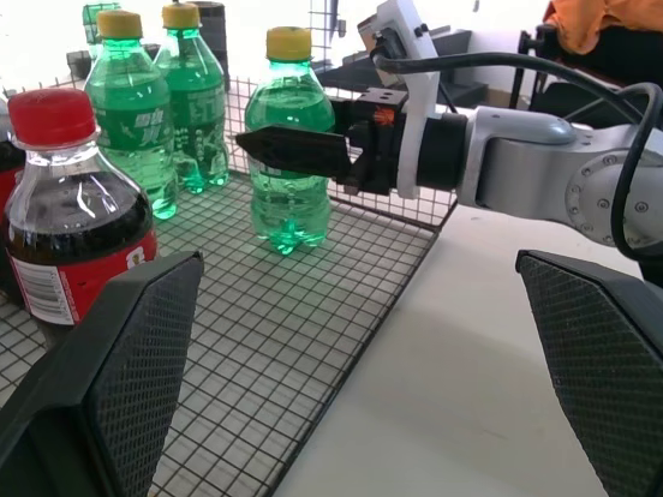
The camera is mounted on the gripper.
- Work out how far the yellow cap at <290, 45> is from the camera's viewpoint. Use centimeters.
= 28.3
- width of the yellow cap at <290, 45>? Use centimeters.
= 2.6
